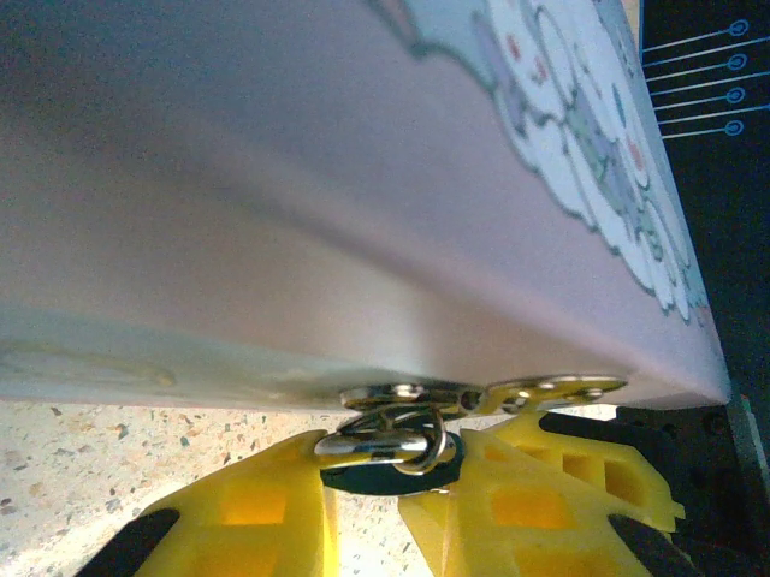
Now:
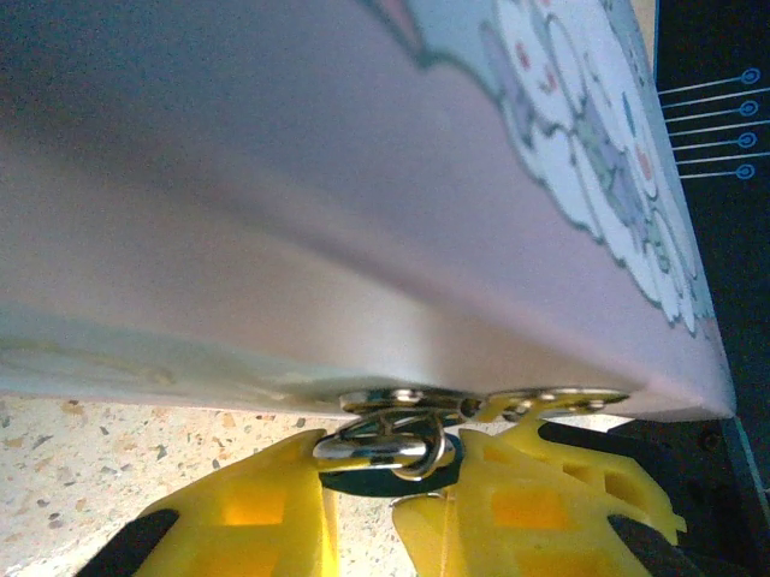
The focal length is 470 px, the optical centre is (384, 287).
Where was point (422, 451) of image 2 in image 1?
moved
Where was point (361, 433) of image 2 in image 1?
moved
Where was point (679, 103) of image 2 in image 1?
[662, 61]
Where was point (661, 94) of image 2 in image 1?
[646, 52]
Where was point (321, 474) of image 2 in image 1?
moved
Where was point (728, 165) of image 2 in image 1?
[715, 122]
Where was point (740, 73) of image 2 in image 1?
[728, 26]
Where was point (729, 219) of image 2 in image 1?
[718, 178]
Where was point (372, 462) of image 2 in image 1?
moved
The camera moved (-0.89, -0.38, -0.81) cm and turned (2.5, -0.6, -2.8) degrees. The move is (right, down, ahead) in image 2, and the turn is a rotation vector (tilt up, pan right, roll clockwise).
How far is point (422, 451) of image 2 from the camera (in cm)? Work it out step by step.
In image 1: it moved, so can't triangulate
Depth: about 7.5 cm
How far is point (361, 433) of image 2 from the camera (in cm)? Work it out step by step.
In image 1: it moved, so can't triangulate
Depth: about 7.5 cm
